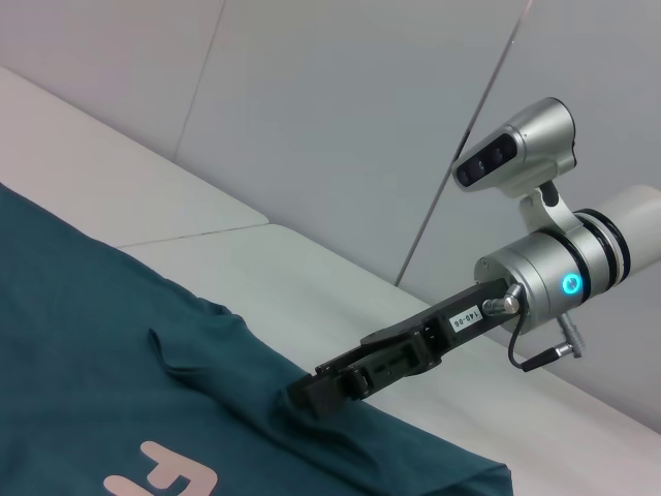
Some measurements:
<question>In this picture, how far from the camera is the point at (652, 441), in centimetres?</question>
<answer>68.0 centimetres</answer>
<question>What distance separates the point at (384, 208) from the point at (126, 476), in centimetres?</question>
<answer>55.4 centimetres</answer>
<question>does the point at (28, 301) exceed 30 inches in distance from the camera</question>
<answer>no</answer>
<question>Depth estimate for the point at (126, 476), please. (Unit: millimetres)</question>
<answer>325 millimetres</answer>
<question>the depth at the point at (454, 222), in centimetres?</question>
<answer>78.5 centimetres</answer>
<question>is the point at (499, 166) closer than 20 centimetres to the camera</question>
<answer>no</answer>
